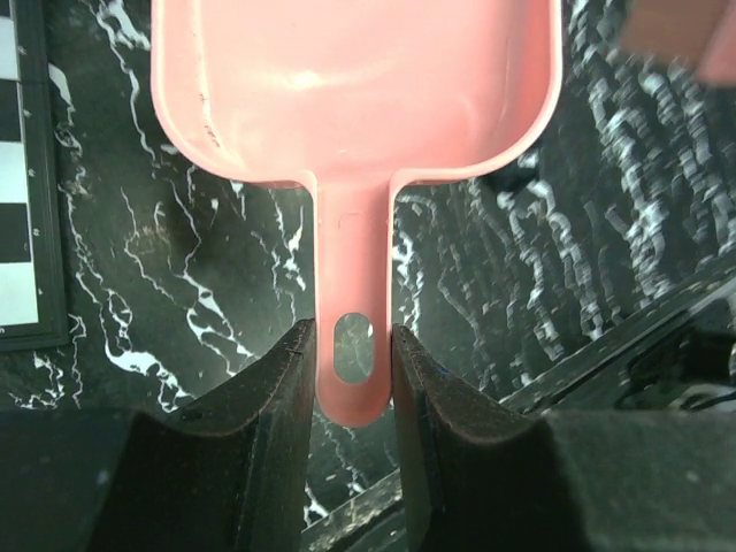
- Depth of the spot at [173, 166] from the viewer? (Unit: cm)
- Roughly 31.5 centimeters.
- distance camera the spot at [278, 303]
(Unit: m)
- I'd estimate 0.344 meters.
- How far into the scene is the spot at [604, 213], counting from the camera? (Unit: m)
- Estimated at 0.486 meters.
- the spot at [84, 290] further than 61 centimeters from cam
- no
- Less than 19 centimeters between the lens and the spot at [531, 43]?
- yes
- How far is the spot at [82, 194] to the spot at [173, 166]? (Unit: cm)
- 6.1 centimeters or so.
